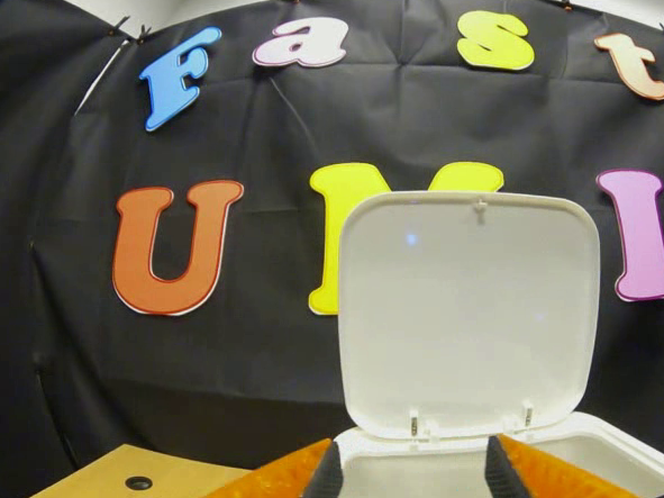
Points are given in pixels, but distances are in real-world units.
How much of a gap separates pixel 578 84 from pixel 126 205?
104.1 centimetres

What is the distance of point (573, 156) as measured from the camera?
0.582 metres

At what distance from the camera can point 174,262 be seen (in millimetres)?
638

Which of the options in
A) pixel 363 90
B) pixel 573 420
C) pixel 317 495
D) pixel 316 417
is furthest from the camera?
pixel 363 90

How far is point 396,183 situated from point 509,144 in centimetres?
24.8

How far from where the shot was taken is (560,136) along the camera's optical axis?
60.3 cm

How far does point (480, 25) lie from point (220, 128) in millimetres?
657

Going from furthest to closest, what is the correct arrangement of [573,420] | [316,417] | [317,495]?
[316,417]
[573,420]
[317,495]

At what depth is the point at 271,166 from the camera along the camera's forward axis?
0.653m

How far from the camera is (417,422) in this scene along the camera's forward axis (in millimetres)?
209

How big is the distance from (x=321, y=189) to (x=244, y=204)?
145mm

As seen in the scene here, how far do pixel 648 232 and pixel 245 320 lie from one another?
76.4 cm

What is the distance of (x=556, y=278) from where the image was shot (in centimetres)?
20.0

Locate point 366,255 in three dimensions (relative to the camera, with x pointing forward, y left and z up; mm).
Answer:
(217, -21, -5)

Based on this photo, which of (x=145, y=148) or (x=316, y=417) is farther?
(x=145, y=148)

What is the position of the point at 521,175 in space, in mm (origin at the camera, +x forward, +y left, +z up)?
(583, -339, 163)

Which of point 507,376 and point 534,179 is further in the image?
point 534,179

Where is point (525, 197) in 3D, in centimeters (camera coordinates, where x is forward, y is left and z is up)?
(20.2, -12.0, 4.0)

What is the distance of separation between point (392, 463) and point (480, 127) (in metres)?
0.657

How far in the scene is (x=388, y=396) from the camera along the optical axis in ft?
0.699

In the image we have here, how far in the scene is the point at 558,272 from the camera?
0.199m

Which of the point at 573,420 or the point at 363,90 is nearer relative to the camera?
the point at 573,420

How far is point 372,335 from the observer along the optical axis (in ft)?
0.708
